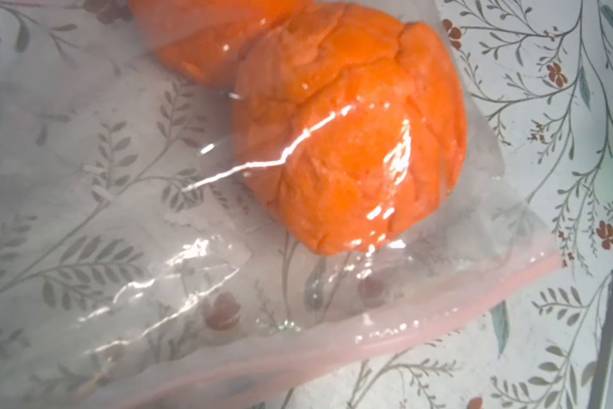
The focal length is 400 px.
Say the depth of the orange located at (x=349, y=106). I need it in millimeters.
Approximately 108 millimeters.
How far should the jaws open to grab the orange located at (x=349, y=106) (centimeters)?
Approximately 7.3 centimeters.
